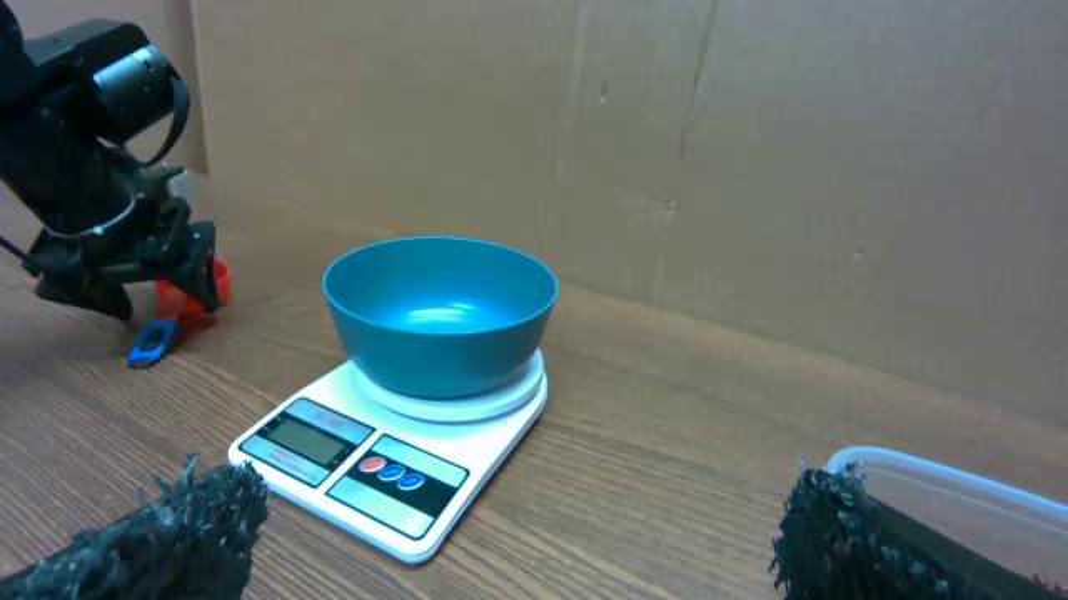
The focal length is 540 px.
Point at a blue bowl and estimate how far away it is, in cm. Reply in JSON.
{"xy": [443, 300], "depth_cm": 47.2}
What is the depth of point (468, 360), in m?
0.34
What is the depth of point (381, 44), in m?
0.71
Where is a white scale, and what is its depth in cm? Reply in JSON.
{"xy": [384, 459], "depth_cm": 33.7}
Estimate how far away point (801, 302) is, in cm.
56.9
